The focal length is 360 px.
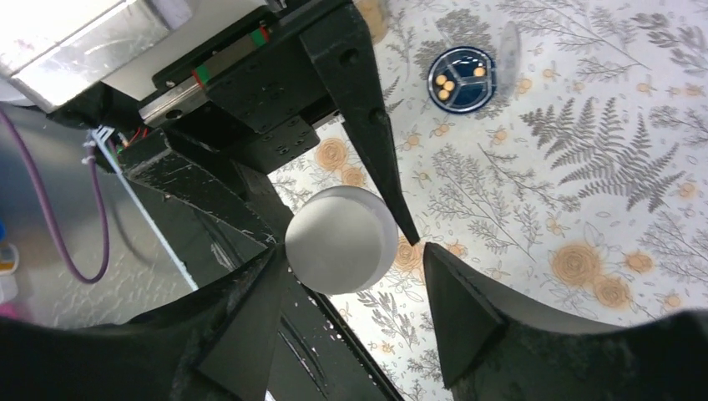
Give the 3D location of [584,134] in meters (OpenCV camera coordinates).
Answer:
(0.232, -0.072, 0.367)

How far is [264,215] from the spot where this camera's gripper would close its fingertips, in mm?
50

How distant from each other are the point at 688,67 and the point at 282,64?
1.365 ft

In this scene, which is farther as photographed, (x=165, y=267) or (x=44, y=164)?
(x=44, y=164)

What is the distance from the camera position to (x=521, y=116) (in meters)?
0.384

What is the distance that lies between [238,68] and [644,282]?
41.0 centimetres

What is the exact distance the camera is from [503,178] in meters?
0.386

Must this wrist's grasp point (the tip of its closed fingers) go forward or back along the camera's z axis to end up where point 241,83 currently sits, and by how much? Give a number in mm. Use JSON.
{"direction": "back", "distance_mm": 18}

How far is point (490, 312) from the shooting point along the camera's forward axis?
7.6cm

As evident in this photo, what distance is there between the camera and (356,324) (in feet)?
1.379

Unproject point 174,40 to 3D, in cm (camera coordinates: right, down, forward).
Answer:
(-6.0, -5.4, 11.8)

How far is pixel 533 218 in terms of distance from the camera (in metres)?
0.376

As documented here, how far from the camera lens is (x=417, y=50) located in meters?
0.416

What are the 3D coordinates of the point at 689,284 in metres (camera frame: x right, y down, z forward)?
(0.314, 0.076, 0.338)

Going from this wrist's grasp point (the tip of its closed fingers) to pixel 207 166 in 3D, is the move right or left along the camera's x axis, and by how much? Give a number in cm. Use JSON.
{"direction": "left", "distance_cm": 5.9}

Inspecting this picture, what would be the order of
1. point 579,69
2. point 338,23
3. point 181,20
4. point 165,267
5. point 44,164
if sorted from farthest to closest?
point 44,164 → point 165,267 → point 579,69 → point 338,23 → point 181,20

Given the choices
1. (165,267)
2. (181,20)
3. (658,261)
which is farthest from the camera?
(165,267)

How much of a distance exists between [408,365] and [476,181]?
8.56 inches

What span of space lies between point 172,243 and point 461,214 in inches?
14.87

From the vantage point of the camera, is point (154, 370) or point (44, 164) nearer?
point (154, 370)

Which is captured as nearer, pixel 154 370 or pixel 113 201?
pixel 154 370

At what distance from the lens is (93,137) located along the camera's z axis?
0.536 meters

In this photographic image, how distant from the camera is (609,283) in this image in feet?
1.167

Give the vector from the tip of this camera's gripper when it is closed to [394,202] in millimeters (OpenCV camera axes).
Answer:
(19, -19, 27)

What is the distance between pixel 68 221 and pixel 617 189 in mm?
722

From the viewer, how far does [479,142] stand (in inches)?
15.51

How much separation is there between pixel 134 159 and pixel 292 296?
0.342 m
